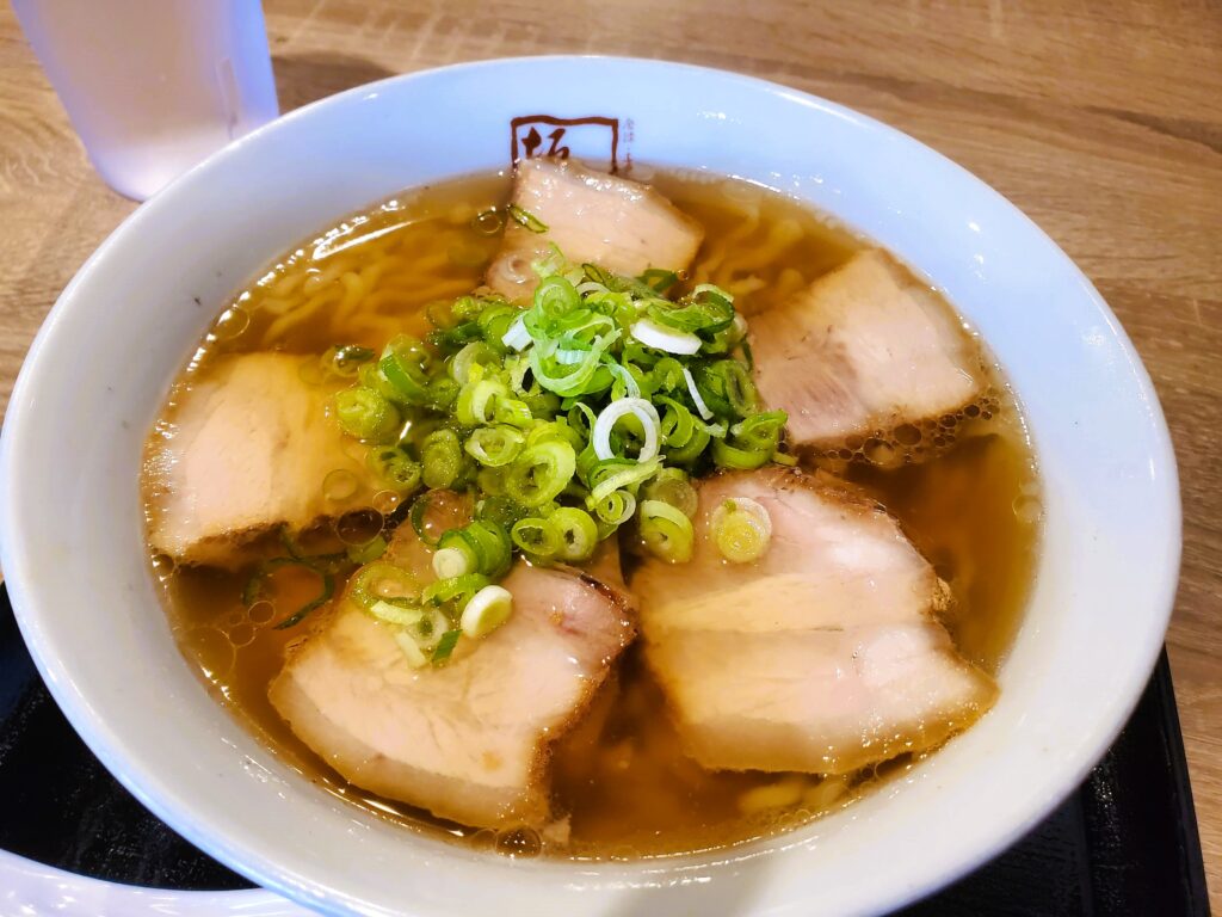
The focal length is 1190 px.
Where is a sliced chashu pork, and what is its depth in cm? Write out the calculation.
Position in the image: (462, 701)
Edge pixels: (301, 737), (630, 638)
Span in pixels = √((630 − 301)² + (737 − 638)²) = 344 px
True span ≈ 5.6 cm
Distance from the camera = focal length × true span / span in pixels = 1190 × 5.6 / 344 = 19.4 cm
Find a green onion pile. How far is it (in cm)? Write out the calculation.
Position in the image: (555, 436)
Edge pixels: (357, 574), (746, 344)
Span in pixels = √((746 − 357)² + (574 − 344)²) = 452 px
True span ≈ 8.0 cm
Distance from the camera = focal length × true span / span in pixels = 1190 × 8.0 / 452 = 21.1 cm
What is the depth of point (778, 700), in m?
0.197
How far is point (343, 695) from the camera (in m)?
0.193
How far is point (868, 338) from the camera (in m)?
0.239
